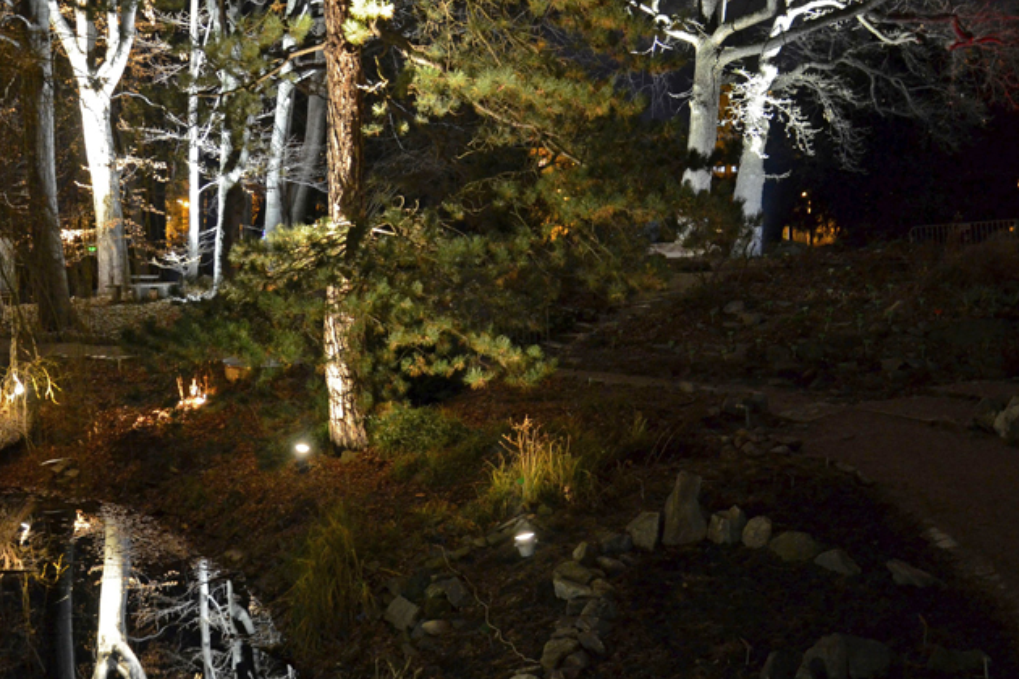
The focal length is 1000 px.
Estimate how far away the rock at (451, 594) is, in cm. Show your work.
Endpoints: (430, 585), (467, 600)
True size ≈ 23.0 cm
Size in pixels = √((467 - 430)² + (600 - 585)²) = 40 px
Distance = focal length × true size / size in pixels = 1000 × 23.0 / 40 = 575.0 cm
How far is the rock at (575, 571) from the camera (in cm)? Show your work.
Endpoints: (555, 567), (597, 577)
True size ≈ 23.1 cm
Size in pixels = √((597 - 555)² + (577 - 567)²) = 43 px
Distance = focal length × true size / size in pixels = 1000 × 23.1 / 43 = 537.2 cm
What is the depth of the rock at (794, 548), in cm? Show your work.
Endpoints: (768, 546), (819, 548)
True size ≈ 25.4 cm
Size in pixels = √((819 - 768)² + (548 - 546)²) = 51 px
Distance = focal length × true size / size in pixels = 1000 × 25.4 / 51 = 498.0 cm
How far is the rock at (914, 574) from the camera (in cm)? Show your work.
Endpoints: (886, 561), (937, 585)
True size ≈ 25.9 cm
Size in pixels = √((937 - 886)² + (585 - 561)²) = 56 px
Distance = focal length × true size / size in pixels = 1000 × 25.9 / 56 = 462.5 cm
